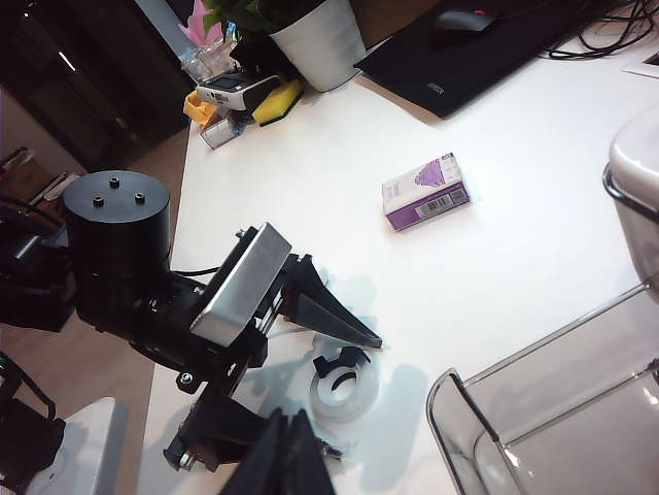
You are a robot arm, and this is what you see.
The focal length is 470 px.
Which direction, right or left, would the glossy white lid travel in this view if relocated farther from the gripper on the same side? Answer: right
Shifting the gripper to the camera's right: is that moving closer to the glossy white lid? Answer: yes
